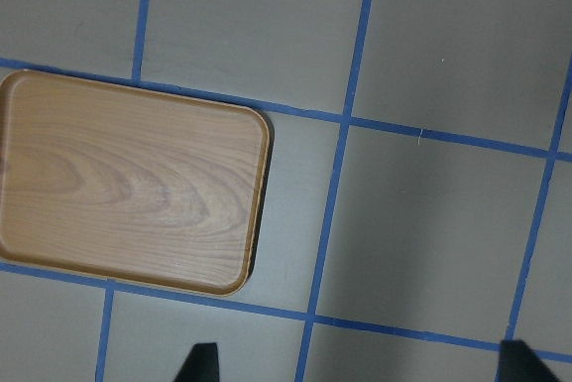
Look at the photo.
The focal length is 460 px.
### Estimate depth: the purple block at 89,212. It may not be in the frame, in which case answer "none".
none

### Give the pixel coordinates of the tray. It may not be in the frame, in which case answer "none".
129,180

